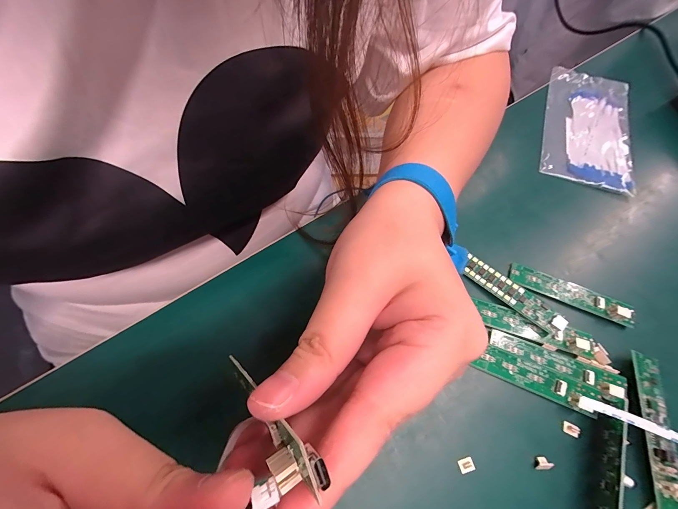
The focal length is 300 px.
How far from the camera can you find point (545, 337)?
7.69 inches

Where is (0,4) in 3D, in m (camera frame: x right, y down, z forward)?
(-0.122, -0.090, 0.107)

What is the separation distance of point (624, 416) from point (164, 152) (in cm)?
25.1

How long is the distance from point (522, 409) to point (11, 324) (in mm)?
849

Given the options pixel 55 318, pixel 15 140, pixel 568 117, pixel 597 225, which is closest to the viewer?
pixel 15 140

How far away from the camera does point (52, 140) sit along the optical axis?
0.13m

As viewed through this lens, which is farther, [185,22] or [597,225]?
[597,225]

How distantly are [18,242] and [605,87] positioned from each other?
525 mm

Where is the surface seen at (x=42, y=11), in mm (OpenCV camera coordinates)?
(-109, -89, 109)

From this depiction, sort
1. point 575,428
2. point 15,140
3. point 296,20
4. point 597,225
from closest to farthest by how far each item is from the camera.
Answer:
point 15,140
point 296,20
point 575,428
point 597,225

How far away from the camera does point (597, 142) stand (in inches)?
11.51

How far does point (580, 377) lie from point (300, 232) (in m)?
0.21

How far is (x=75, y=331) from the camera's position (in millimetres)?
284

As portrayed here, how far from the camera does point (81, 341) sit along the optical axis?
0.946ft

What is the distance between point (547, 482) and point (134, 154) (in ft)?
0.93

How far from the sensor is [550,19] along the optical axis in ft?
2.03

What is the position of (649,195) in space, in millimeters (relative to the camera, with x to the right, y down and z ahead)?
(271, -52, 259)

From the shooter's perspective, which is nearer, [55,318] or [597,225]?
[597,225]

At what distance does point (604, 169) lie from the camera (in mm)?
267

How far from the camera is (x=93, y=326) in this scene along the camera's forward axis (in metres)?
0.28

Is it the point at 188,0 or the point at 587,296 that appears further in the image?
the point at 587,296

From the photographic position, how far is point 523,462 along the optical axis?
0.17m
